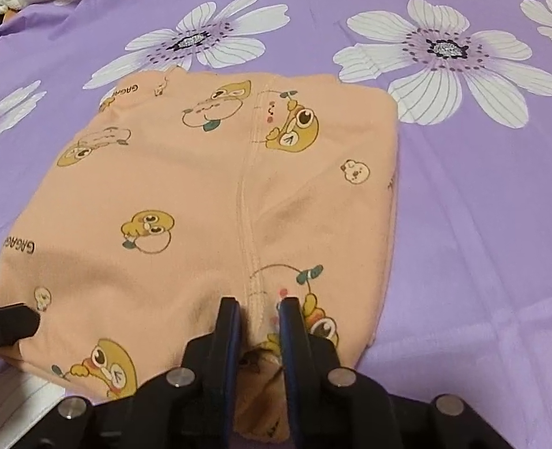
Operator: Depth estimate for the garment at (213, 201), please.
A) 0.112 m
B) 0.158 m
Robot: B)
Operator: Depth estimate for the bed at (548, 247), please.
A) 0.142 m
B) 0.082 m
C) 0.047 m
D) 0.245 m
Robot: A)
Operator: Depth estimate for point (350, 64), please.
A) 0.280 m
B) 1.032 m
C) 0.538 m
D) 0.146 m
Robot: A)
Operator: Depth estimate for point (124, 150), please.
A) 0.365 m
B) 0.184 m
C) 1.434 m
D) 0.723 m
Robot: B)
